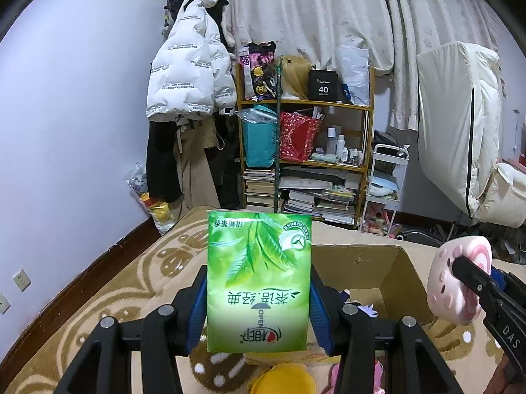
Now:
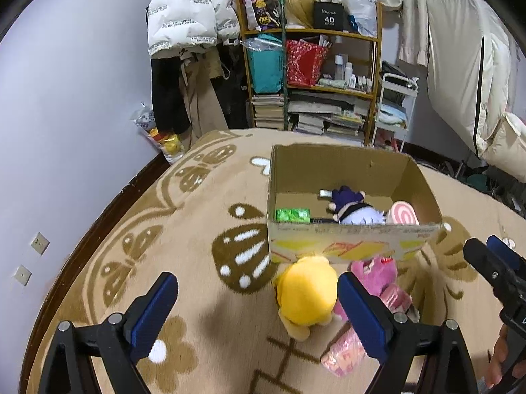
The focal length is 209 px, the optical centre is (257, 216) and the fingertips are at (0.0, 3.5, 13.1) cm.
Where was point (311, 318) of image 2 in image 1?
out of view
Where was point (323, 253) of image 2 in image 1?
[301, 360]
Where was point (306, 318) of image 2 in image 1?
out of view
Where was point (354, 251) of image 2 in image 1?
[336, 356]
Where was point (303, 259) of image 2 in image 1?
[279, 366]
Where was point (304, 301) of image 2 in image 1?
out of view
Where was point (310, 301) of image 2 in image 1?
out of view
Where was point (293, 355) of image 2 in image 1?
out of view
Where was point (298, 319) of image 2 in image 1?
out of view
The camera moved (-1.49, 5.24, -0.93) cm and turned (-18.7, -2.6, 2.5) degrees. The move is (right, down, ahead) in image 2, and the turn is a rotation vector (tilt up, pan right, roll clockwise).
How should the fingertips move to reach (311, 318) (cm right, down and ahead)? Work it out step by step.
Match in image 1: out of view, so can't triangulate
Depth ≈ 21.7 cm
Right of the camera ≈ 6.2 cm
Down from the camera ≈ 11.8 cm
Offset = (right, down, depth) − fingertips = (6.2, 11.8, 21.7) − (0.0, 3.5, 13.1) = (6.2, 8.3, 8.6) cm
Between the fingers? no
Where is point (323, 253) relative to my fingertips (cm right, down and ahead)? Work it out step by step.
Match in image 1: (301, 360)
Lens distortion: too large to triangulate
Depth ≈ 26.7 cm
Right of the camera ≈ 8.9 cm
Down from the camera ≈ 4.9 cm
Offset = (right, down, depth) − fingertips = (8.9, 4.9, 26.7) − (0.0, 3.5, 13.1) = (8.9, 1.4, 13.6) cm
Between the fingers? no
